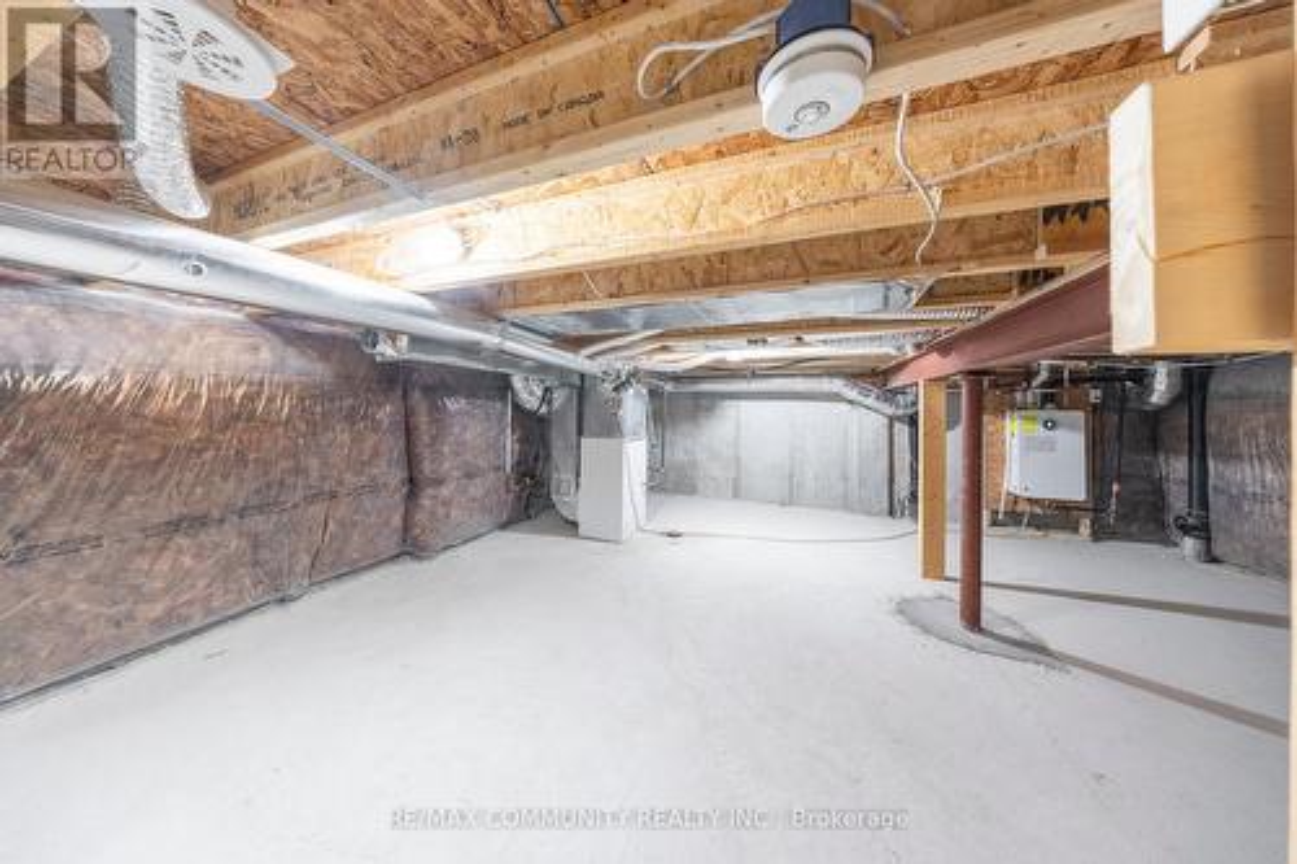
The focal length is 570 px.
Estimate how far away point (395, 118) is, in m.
2.51
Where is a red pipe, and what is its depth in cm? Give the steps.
Location: (971, 504)
Edges: (968, 629), (974, 377)
Apparent size = √((974 − 968)² + (629 − 377)²) = 252 px
Real size ≈ 194.9 cm
Distance = focal length × real size / apparent size = 570 × 194.9 / 252 = 440.8 cm
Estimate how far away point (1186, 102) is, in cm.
111.8
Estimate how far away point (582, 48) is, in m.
2.17
